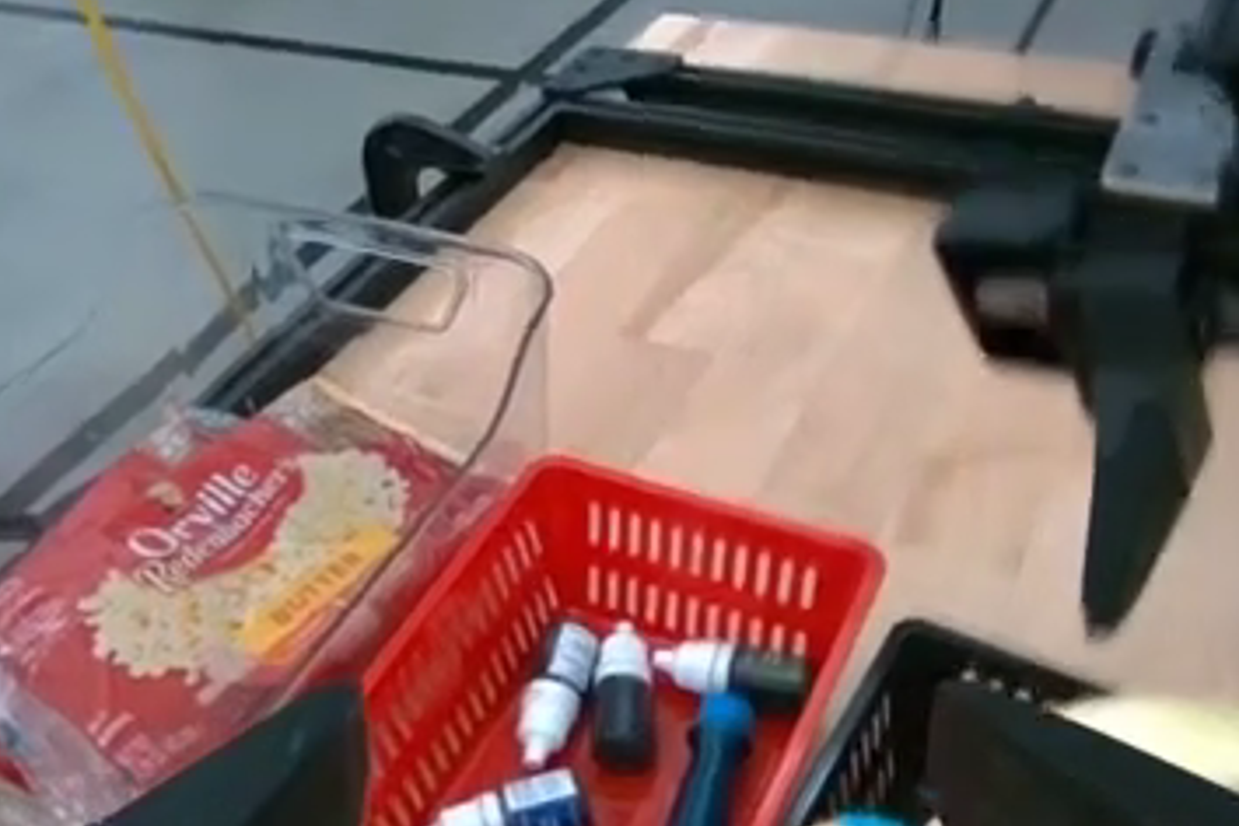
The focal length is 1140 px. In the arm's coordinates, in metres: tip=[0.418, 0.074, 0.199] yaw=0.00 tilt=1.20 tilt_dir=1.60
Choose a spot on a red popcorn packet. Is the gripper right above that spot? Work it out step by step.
Red popcorn packet: at (190, 568)
Where the gripper would land: below the image
Offset right in the image ≈ -0.128 m
Offset up in the image ≈ 0.181 m
Image right, in the arm's axes = (cos(yaw), sin(yaw)) = (cos(0.00), sin(0.00)) = (1.000, 0.000)
Image up, in the arm's axes = (-sin(yaw), cos(yaw)) = (0.000, 1.000)
Move = offset right * image right + offset up * image up = -0.128 * (1.000, 0.000) + 0.181 * (0.000, 1.000) = (-0.128, 0.181) m
Target = tip + move = (0.418, 0.074) + (-0.128, 0.181) = (0.290, 0.255) m
Distance to move = sqrt((-0.128)^2 + 0.181^2) = 0.222 m
Lined up (within 0.02 m)? 0.222 >= 0.02, so no
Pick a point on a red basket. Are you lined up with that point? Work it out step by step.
Red basket: at (645, 666)
Where the gripper would land: below the image
Offset right in the image ≈ 0.009 m
Offset up in the image ≈ 0.163 m
Image right, in the arm's axes = (cos(yaw), sin(yaw)) = (cos(0.00), sin(0.00)) = (1.000, 0.000)
Image up, in the arm's axes = (-sin(yaw), cos(yaw)) = (0.000, 1.000)
Move = offset right * image right + offset up * image up = 0.009 * (1.000, 0.000) + 0.163 * (0.000, 1.000) = (0.009, 0.163) m
Target = tip + move = (0.418, 0.074) + (0.009, 0.163) = (0.427, 0.237) m
Distance to move = sqrt(0.009^2 + 0.163^2) = 0.163 m
Lined up (within 0.02 m)? 0.163 >= 0.02, so no
